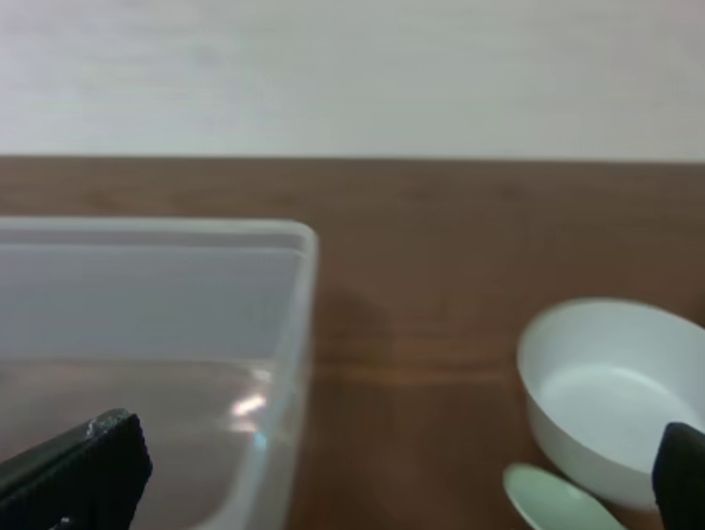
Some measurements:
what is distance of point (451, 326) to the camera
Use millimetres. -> 368
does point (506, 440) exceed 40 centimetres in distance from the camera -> No.
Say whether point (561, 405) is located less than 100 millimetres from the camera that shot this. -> No.
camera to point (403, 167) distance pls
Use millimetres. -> 580
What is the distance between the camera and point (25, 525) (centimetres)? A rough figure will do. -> 7
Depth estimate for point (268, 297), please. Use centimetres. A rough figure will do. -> 32
